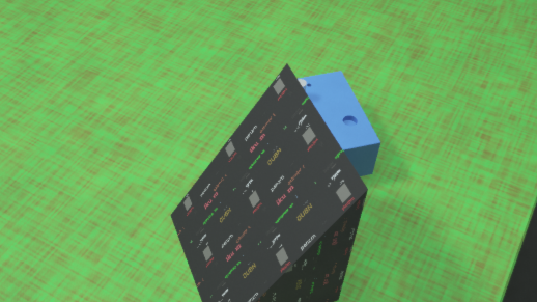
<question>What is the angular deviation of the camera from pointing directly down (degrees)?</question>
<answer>Around 42°</answer>
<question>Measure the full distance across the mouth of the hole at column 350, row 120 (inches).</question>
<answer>Around 0.5 inches</answer>
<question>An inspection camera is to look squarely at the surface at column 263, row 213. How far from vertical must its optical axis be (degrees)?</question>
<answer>Around 54°</answer>
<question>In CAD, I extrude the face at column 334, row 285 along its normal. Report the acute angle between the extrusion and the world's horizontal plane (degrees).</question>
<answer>Around 0°</answer>
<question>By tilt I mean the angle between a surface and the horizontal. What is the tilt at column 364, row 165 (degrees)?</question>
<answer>Around 90°</answer>
